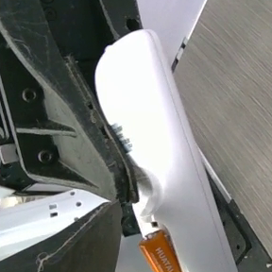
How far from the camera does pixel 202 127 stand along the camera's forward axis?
1.984 ft

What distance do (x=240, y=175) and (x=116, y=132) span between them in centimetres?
39.0

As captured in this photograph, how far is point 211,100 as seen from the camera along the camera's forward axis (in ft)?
1.94

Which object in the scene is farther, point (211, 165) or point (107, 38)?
point (211, 165)

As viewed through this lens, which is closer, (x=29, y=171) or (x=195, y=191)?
(x=195, y=191)

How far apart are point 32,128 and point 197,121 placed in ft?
1.45

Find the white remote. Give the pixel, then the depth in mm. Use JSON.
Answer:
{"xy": [154, 128], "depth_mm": 145}

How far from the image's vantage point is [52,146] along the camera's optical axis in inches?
8.29

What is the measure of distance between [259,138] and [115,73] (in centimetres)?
37.7

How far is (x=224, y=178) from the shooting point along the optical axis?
0.55m

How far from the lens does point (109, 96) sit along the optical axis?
6.17 inches

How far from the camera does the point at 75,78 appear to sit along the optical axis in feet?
0.57

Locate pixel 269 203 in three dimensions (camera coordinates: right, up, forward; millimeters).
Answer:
(159, -80, 464)

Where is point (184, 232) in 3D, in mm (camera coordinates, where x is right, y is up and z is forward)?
(17, -34, 142)

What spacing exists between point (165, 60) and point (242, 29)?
0.43 meters

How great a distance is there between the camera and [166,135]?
0.14 m

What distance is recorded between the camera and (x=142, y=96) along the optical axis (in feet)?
0.48

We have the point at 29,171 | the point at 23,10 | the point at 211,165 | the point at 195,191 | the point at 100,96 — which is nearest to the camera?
the point at 195,191
